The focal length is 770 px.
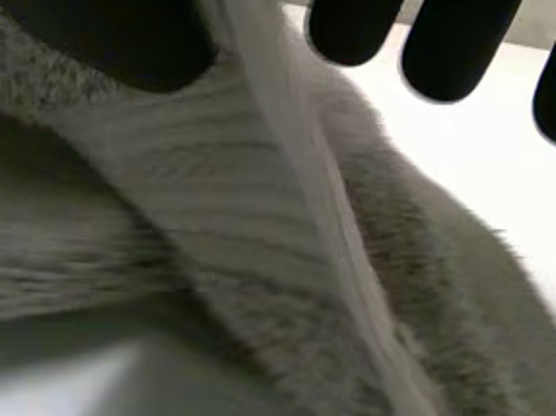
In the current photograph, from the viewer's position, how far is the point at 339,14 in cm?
14.1

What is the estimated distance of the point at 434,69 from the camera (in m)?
0.138

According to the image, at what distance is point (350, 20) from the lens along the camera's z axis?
14.1cm

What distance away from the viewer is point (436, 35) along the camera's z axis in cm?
13.6

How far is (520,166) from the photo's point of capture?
16.13 inches

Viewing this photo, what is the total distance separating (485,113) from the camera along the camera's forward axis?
1.521ft
